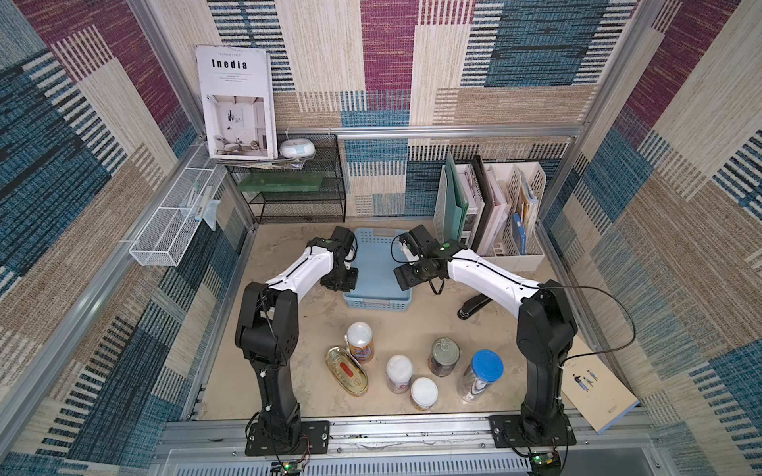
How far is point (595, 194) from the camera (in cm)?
94.6
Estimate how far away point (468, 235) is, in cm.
100.2
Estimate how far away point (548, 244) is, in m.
1.200
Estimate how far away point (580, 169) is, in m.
1.018
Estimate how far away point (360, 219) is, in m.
1.260
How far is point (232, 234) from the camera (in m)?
1.139
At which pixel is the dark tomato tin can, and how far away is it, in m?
(445, 353), 0.784 m
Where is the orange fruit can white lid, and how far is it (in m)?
(424, 390), 0.759 m
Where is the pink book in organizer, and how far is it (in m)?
(494, 233), 0.991 m
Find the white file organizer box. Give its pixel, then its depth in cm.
(498, 206), 83.8 cm
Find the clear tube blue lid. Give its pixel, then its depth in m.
(486, 367), 0.662 m
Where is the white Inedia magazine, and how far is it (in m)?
(240, 114), 0.794 m
